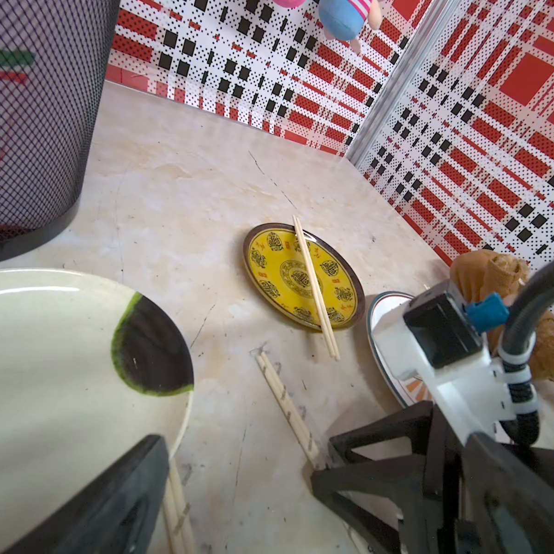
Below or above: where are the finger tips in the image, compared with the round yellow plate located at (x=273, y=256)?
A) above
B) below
B
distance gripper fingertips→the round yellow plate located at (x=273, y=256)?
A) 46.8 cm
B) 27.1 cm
B
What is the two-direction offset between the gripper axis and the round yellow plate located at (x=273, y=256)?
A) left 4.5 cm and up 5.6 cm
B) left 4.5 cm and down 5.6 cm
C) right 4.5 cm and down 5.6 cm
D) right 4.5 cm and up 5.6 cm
B
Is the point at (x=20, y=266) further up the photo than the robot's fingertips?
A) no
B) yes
B
